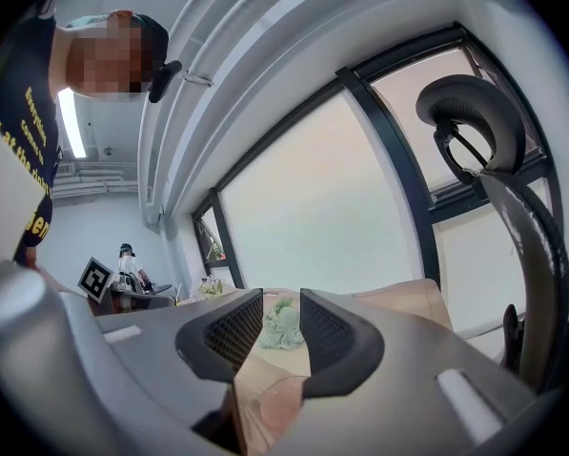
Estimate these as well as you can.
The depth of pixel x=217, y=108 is 31.3 inches.
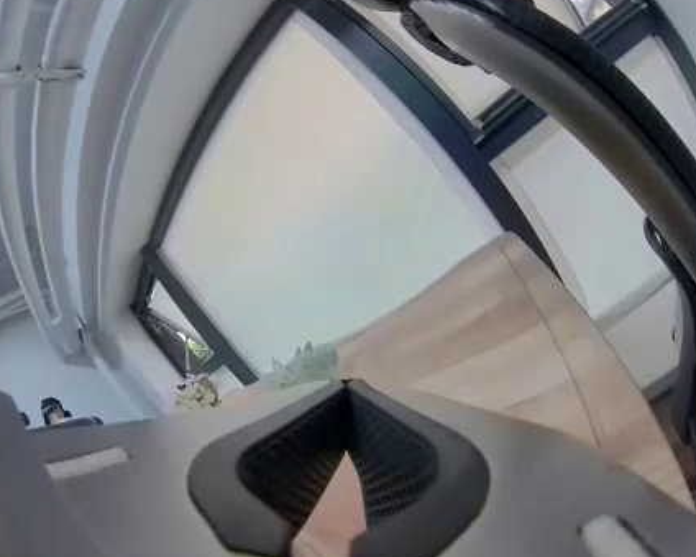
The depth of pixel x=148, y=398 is 82.1 inches.
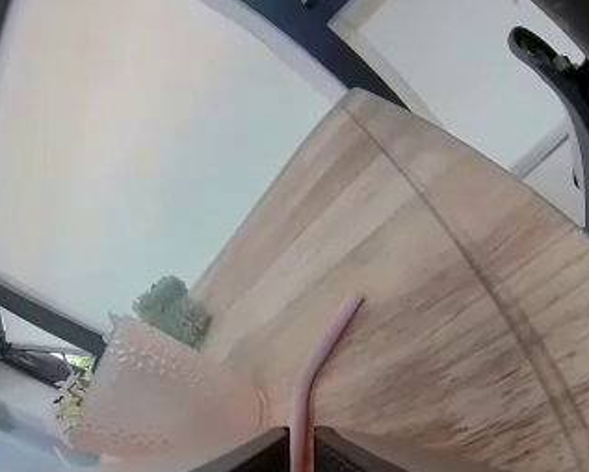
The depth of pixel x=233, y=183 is 35.6 inches.
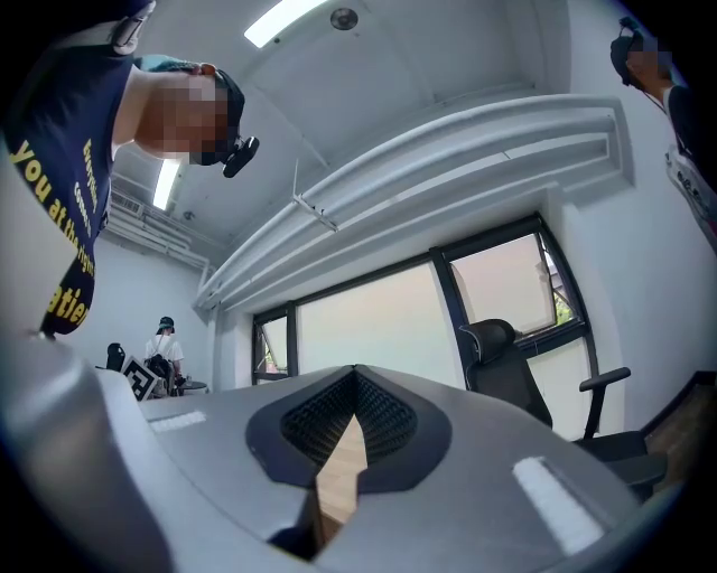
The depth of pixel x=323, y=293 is 69.7 inches.
